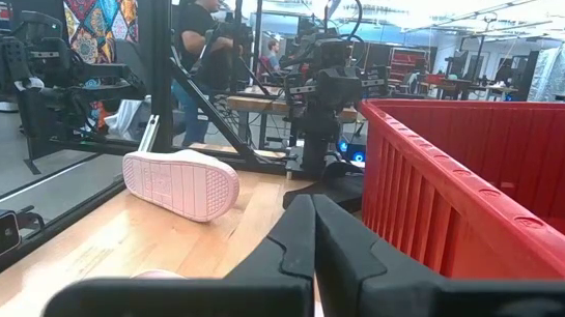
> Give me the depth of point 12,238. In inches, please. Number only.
15.5
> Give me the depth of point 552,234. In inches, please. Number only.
5.0
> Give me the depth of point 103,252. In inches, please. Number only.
16.8
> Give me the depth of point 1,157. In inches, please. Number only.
125.0
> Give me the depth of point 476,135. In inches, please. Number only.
22.5
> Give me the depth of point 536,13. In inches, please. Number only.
211.0
